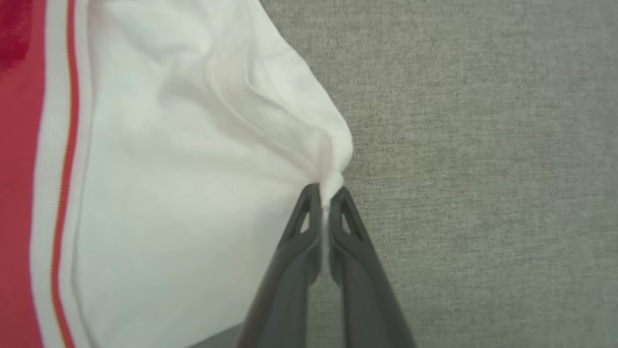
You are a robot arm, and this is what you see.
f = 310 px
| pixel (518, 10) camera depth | 11.7 cm. |
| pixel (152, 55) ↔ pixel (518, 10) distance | 14.5 cm. |
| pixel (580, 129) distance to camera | 11.7 cm. |
